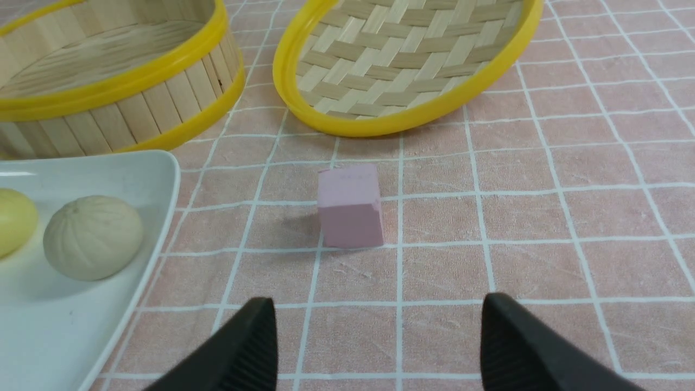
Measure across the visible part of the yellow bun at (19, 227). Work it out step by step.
Real size ≈ 3.7 cm
Edges: (19, 192), (19, 247)
Apparent size = 247 - 192 = 55 px
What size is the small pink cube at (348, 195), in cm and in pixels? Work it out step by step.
Real size ≈ 4.7 cm
Edges: (346, 167), (353, 247)
Apparent size = √((353 - 346)² + (247 - 167)²) = 80 px
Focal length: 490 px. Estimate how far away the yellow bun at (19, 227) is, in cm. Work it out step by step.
Depth = focal length · real size / apparent size = 490 · 3.7 / 55 = 33.0 cm
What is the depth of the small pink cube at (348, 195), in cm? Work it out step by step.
Depth = focal length · real size / apparent size = 490 · 4.7 / 80 = 28.8 cm
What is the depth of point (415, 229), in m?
0.29
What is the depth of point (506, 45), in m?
0.33
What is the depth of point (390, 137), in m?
0.36
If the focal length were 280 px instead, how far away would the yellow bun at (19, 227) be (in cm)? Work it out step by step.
Depth = focal length · real size / apparent size = 280 · 3.7 / 55 = 18.8 cm
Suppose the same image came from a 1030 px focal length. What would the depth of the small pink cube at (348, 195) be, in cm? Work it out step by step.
Depth = focal length · real size / apparent size = 1030 · 4.7 / 80 = 60.5 cm
